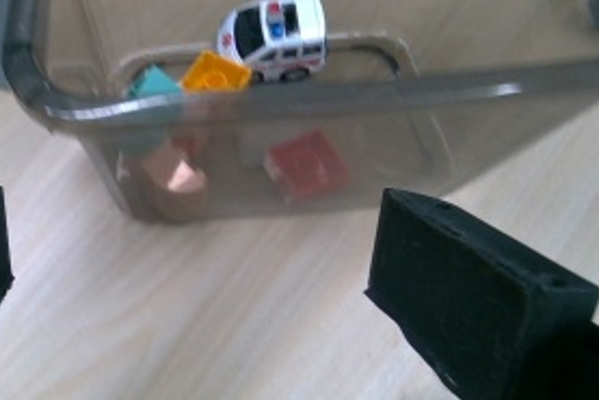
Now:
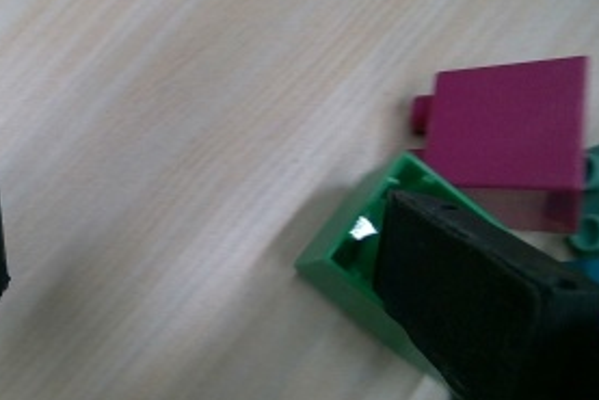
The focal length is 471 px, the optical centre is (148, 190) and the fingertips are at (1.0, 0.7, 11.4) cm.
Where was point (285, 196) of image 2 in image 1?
out of view
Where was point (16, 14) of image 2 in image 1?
[161, 355]
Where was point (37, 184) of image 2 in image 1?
out of view
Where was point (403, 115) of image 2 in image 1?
out of view
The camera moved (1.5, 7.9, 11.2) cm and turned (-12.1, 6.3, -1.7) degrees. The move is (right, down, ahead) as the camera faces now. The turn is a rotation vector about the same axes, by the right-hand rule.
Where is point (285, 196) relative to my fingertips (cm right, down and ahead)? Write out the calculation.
In image 1: out of view, so can't triangulate
Estimated depth ~ 12.5 cm
Right of the camera = (x - centre x) * depth / focal length = (285 - 148) * 12.5 / 471 = 3.6 cm
Down from the camera = (y - centre y) * depth / focal length = (196 - 190) * 12.5 / 471 = 0.2 cm
Offset = (right, down, depth) - fingertips = (3.6, 0.2, 12.5) - (1.0, 0.7, 11.4) = (2.6, -0.5, 1.1) cm
Between the fingers? maybe
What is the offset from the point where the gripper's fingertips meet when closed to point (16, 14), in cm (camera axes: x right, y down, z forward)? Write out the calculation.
In image 1: (161, 355)
Lens distortion: small
Corrected for the turn = (161, 355) rotated by (12.1, -6.3, 1.7) degrees = (106, 249)
Shift in y = 249 - 14 = 235 px
Pixels from centre = 249 - 190 = 59 px
Depth = (focal length * move down - pixels from centre * move ahead) / shift = (471 * 7.9 - 59 * 11.2) / 235 = (3720.9 - 660.8) / 235 = 3060.1 / 235 = 13.0 cm
Right of the camera = (x - centre x) * depth / focal length = (16 - 148) * 13.0 / 471 = -3.6 cm
Down from the camera = (y - centre y) * depth / focal length = (14 - 190) * 13.0 / 471 = -4.9 cm
Offset = (right, down, depth) - fingertips = (-3.6, -4.9, 13.0) - (1.0, 0.7, 11.4) = (-4.6, -5.6, 1.6) cm
Between the fingers? no
